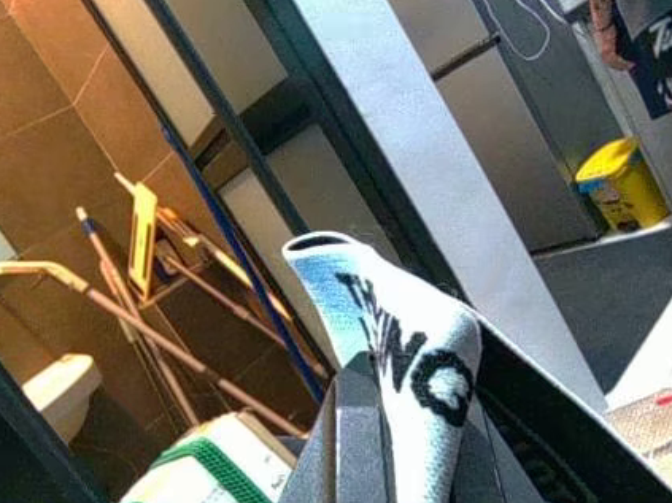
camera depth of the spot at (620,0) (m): 1.266
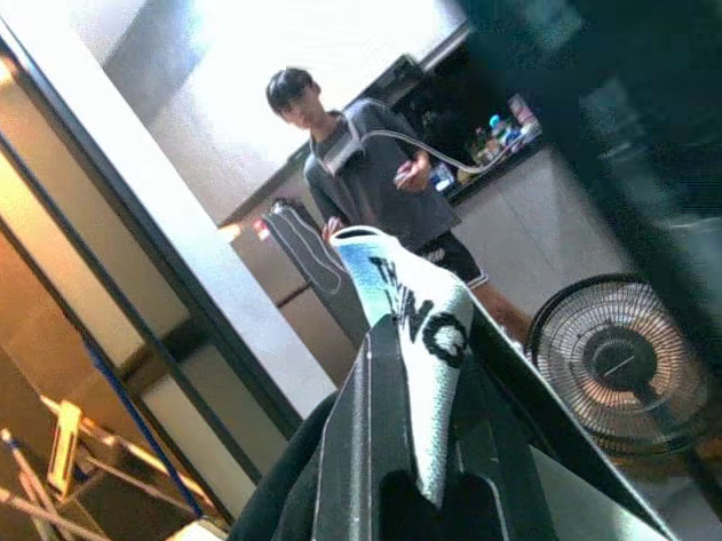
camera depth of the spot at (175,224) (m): 1.241
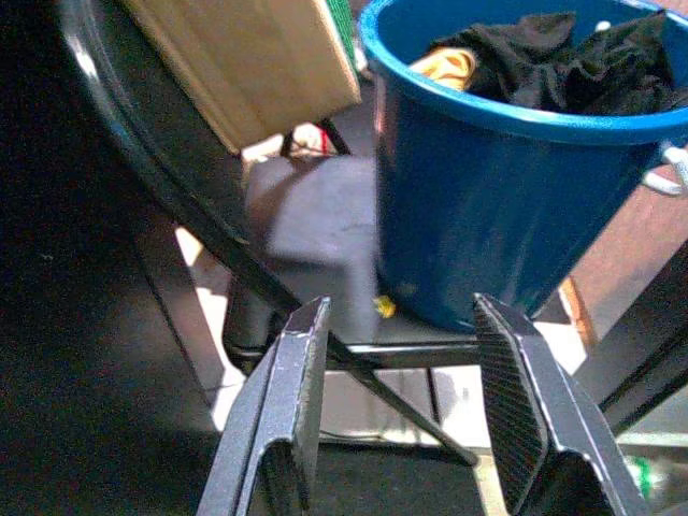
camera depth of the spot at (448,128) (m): 0.342
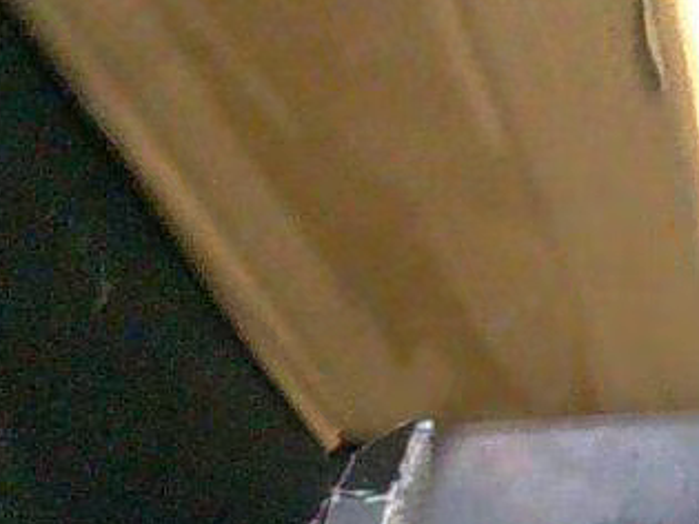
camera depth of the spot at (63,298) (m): 0.213
